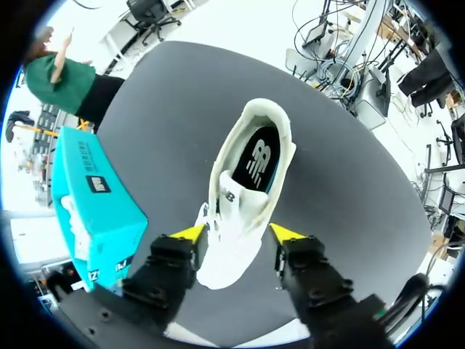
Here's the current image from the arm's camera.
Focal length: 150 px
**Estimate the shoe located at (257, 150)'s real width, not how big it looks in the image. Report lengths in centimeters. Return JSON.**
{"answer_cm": 7.3}

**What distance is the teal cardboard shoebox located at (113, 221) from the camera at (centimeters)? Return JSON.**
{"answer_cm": 19.8}

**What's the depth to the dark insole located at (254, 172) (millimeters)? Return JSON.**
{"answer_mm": 196}

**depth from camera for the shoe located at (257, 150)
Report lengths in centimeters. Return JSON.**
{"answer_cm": 19.4}

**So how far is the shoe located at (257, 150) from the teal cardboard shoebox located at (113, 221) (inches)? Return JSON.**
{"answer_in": 10.7}

